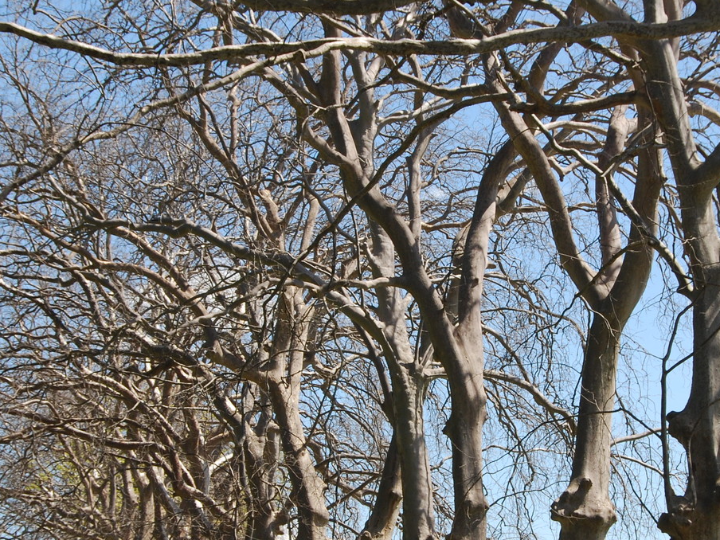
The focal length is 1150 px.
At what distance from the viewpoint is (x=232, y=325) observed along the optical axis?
18178 mm

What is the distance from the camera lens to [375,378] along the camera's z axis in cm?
1765

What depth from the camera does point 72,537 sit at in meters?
28.6

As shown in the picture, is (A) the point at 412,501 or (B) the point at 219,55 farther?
(A) the point at 412,501

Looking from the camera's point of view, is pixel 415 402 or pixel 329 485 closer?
pixel 415 402

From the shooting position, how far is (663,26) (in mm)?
5412

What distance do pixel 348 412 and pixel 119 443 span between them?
5814 mm

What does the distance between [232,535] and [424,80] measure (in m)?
5.12

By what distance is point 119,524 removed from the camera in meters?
28.8

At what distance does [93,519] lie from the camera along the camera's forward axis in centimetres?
2763

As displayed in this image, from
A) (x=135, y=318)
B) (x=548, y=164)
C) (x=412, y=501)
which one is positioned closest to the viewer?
(x=548, y=164)

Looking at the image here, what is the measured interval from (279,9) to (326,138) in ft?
30.0

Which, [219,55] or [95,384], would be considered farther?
[95,384]

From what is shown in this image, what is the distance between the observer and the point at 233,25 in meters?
10.3

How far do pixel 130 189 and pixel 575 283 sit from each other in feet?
22.3

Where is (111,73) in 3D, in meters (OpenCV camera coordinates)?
(-1.69, -1.33, 8.05)

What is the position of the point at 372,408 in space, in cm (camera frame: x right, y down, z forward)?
(19, 216, 1786)

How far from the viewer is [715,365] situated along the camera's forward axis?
862cm

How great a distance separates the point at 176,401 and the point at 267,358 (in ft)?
12.3

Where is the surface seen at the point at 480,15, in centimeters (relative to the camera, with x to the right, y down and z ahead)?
(108, -226, 1038)

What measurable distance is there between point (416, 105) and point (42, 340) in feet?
24.1

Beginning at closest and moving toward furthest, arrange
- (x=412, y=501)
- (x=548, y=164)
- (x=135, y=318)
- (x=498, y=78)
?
(x=498, y=78) < (x=548, y=164) < (x=412, y=501) < (x=135, y=318)

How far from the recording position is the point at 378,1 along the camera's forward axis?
5.74 metres
